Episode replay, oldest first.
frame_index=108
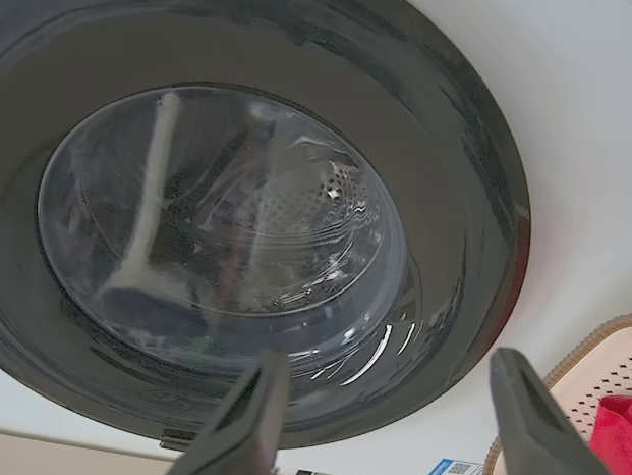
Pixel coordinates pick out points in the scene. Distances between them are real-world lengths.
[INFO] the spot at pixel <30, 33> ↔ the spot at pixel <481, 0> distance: 285 millimetres
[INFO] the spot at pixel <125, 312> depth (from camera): 516 millimetres
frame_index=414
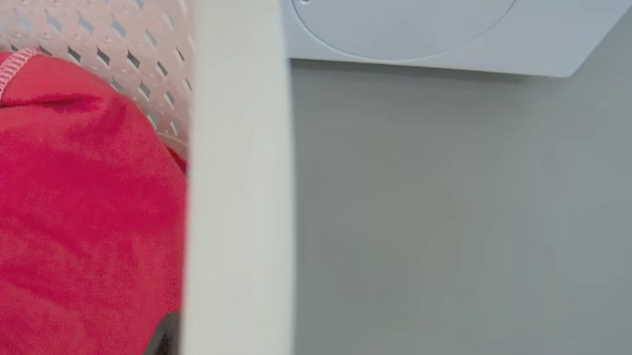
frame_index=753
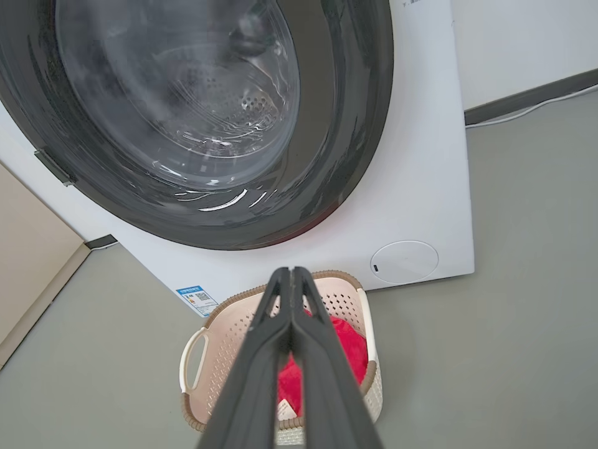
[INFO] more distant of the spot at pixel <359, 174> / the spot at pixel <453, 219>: The spot at pixel <453, 219>
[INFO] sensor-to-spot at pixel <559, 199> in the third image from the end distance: 430 millimetres
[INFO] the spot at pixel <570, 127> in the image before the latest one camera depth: 225 millimetres
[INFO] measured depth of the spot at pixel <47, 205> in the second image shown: 145 millimetres
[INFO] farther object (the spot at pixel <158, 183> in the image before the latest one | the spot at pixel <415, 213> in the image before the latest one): The spot at pixel <415, 213> in the image before the latest one
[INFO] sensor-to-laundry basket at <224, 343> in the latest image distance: 549 millimetres
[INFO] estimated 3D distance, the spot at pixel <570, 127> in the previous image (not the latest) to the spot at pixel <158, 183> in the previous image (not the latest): 164 millimetres
